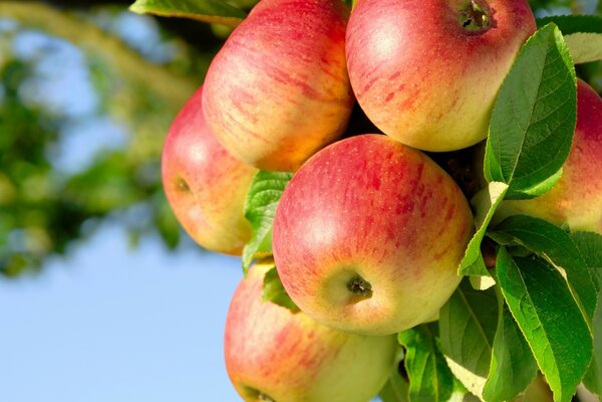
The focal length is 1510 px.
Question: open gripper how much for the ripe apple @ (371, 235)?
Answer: 7.1cm

